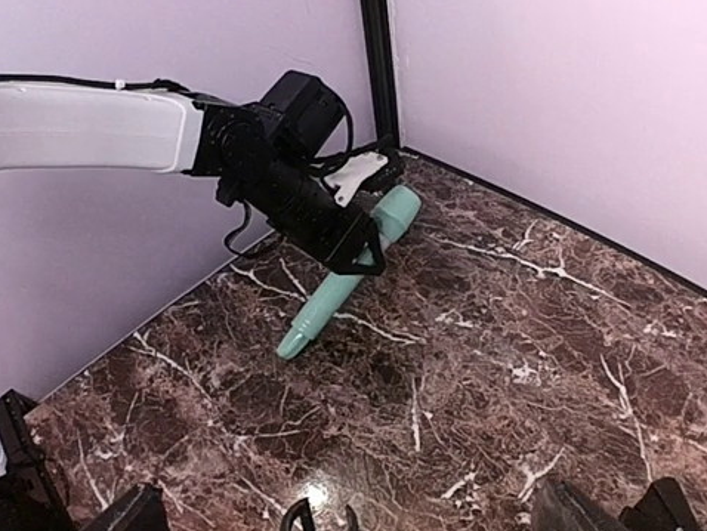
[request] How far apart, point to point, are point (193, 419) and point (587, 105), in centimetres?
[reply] Estimated: 59.7 centimetres.
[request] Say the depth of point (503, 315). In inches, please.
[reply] I'd estimate 22.5 inches.
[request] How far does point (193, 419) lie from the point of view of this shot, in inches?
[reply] I'd estimate 20.4 inches.
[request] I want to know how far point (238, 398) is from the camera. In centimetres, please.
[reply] Somewhere near 53.3 centimetres.
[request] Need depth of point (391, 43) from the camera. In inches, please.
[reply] Estimated at 29.6 inches.
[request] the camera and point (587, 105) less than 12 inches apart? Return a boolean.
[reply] false
